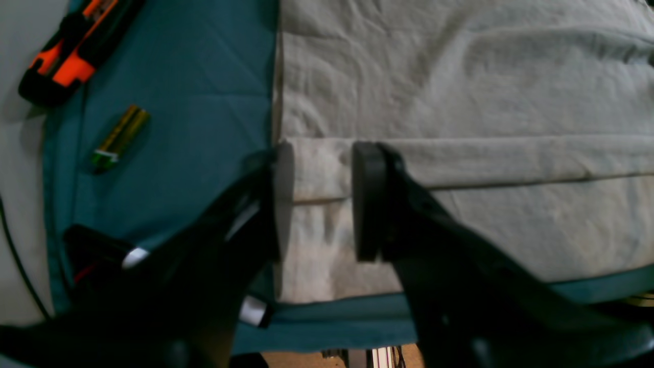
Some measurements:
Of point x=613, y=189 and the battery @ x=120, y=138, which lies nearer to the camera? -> The battery @ x=120, y=138.
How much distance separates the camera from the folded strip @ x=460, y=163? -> Approx. 22.9 cm.
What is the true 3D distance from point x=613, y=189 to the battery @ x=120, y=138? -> Approx. 40.7 cm.
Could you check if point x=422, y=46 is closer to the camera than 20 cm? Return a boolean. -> False
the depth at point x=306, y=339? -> Approx. 19.4 cm.
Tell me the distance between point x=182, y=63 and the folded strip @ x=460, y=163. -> Approx. 24.0 cm.
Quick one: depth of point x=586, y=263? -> Approx. 22.7 cm.
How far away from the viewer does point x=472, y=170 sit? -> Approx. 22.9 cm.
